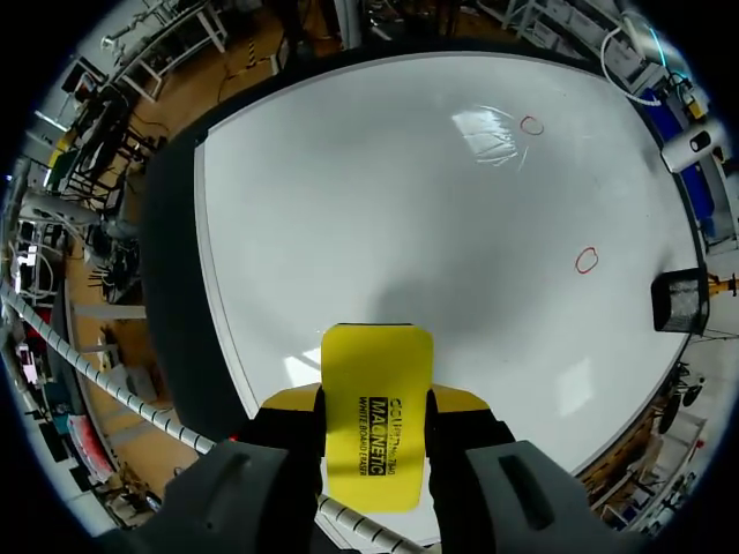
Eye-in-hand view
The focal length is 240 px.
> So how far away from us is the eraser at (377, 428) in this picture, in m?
0.088 meters.
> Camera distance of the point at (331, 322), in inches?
7.4 inches.
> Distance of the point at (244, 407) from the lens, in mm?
188 millimeters.
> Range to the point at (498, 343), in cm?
17.8 centimeters.
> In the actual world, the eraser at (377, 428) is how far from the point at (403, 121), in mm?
247 millimeters.
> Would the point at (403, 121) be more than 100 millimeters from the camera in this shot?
Yes.
